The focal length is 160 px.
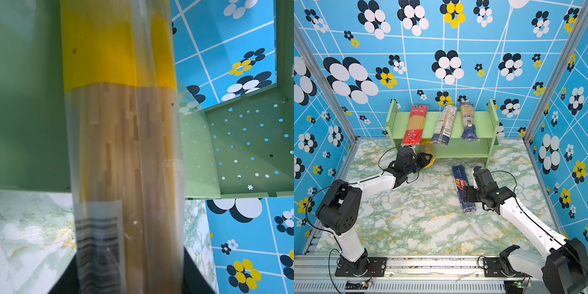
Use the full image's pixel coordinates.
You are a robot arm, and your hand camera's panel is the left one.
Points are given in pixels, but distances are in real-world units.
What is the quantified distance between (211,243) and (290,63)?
608 millimetres

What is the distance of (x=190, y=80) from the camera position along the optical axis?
18.77 inches

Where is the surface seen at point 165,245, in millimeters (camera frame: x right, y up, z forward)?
(6, -34, 64)

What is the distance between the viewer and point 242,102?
38.4 centimetres

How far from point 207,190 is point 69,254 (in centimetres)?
23.1

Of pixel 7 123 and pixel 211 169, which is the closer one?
pixel 7 123

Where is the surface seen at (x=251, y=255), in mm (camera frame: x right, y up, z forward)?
(340, -336, 605)

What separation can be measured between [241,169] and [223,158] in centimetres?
3.9

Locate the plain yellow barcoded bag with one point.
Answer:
(122, 152)

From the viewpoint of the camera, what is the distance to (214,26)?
1.094 ft

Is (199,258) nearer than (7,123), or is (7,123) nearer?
(7,123)

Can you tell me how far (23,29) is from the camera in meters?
0.084

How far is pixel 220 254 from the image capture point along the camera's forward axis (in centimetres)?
64.9

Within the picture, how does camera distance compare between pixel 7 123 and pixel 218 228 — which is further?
pixel 218 228

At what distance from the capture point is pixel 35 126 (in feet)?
0.268

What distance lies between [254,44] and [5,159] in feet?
1.624

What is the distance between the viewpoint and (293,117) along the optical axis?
332 mm

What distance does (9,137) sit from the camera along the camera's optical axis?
71 millimetres
